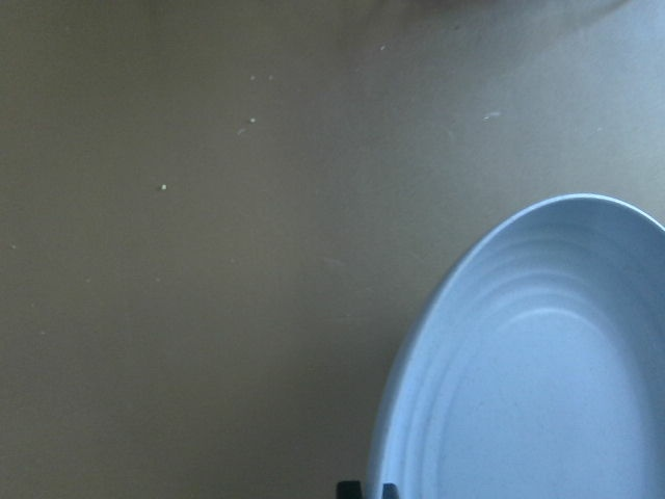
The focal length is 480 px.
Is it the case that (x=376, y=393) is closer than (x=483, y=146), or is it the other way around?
(x=376, y=393)

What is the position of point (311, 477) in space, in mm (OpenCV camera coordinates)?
(-10, 102, 218)

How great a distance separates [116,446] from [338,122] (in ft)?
0.561

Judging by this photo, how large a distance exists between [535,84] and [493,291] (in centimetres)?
14.1

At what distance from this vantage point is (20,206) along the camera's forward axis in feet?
0.614

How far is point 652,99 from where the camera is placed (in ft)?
0.997

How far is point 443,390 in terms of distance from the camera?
7.67 inches

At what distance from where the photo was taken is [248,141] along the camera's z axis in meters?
0.218

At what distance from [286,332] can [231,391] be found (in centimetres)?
3.4

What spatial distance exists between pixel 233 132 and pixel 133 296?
0.083 m

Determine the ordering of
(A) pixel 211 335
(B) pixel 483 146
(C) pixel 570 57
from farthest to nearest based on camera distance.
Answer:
(C) pixel 570 57 → (B) pixel 483 146 → (A) pixel 211 335

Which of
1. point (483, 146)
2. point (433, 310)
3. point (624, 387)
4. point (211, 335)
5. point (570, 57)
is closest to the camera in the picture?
point (433, 310)

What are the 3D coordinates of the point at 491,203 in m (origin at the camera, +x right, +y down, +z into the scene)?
(0.085, -0.026, 0.260)

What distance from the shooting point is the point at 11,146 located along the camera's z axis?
0.614 feet

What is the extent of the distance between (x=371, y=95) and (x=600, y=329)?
156 millimetres

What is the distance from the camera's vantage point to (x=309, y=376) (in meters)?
0.220

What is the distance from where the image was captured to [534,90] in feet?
0.896

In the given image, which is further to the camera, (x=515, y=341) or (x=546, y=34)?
(x=546, y=34)

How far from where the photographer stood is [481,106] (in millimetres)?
260

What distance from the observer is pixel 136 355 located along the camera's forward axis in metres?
0.198

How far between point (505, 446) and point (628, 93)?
0.230 meters

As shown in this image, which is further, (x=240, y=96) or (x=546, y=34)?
(x=546, y=34)

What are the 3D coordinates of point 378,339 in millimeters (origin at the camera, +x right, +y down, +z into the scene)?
(22, 42, 232)
